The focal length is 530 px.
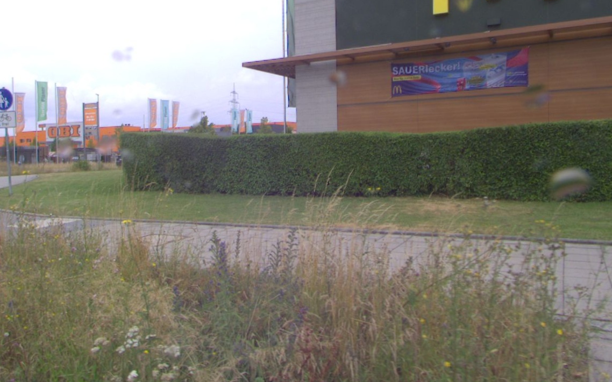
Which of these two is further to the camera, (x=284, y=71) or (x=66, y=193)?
(x=284, y=71)

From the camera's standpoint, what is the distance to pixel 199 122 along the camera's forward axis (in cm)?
5190

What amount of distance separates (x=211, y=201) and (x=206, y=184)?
1.70 meters

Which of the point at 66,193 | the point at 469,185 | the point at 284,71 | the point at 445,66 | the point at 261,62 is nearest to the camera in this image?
the point at 469,185

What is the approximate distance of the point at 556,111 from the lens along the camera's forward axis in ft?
50.5

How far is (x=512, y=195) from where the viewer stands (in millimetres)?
10272

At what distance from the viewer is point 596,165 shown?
964cm

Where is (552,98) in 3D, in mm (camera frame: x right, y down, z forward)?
(6803, -2509, 15400)

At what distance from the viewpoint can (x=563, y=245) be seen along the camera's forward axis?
6.49 metres

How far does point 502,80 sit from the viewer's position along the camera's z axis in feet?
52.0

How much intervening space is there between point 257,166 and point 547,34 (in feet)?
29.0

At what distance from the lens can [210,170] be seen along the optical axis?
13552 mm

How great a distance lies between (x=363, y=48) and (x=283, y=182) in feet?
20.5

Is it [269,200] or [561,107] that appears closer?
[269,200]

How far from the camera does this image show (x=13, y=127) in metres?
13.7

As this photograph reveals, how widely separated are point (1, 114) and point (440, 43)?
12539mm

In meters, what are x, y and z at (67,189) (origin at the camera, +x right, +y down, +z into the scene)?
(-7.71, -0.04, 16.39)

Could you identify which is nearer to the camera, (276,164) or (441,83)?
(276,164)

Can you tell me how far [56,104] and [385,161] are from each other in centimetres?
5846

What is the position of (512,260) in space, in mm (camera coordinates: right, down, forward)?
(2178, 699, 5946)

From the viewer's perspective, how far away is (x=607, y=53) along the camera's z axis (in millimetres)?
14751

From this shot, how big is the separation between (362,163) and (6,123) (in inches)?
382

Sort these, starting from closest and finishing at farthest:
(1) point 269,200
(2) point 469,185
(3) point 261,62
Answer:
(2) point 469,185 → (1) point 269,200 → (3) point 261,62
